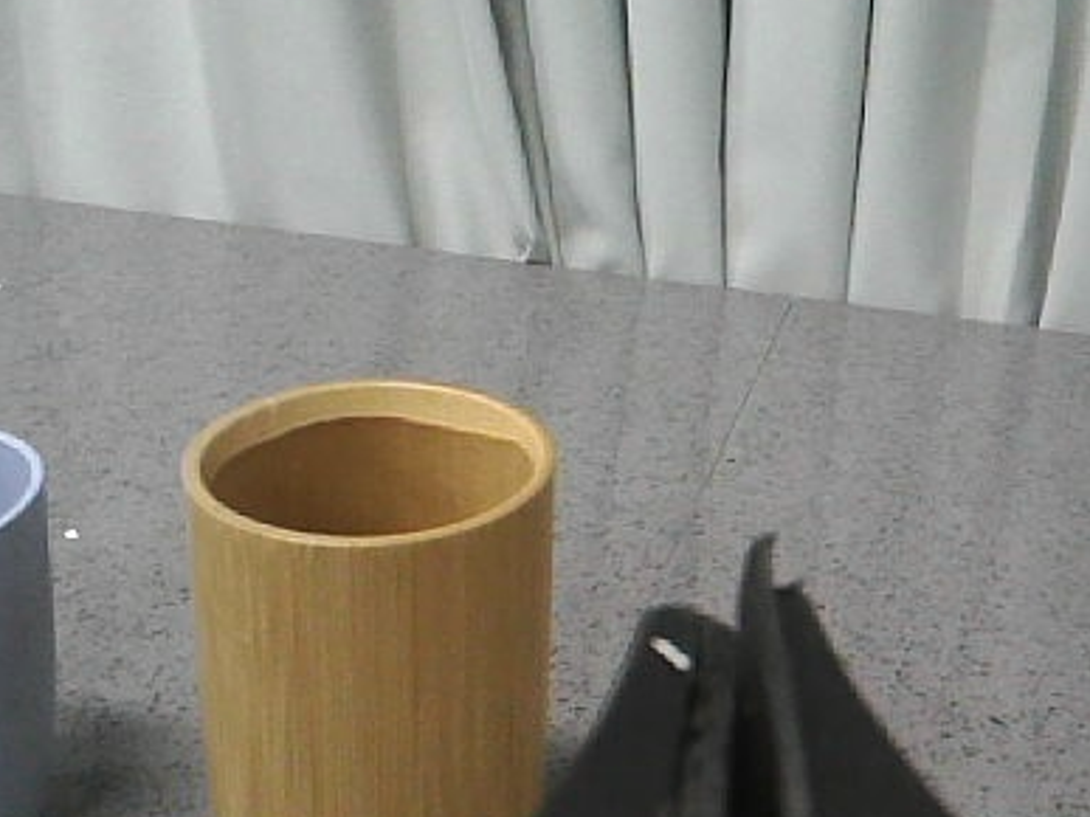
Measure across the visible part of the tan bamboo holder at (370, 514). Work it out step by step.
True size: about 7.7 cm
Opposite edges: (202, 711), (548, 683)
Size in the image = sqrt((548 - 202)^2 + (711 - 683)^2) = 347 px
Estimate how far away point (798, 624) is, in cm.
10.8
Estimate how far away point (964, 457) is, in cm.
62.1
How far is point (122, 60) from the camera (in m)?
0.850
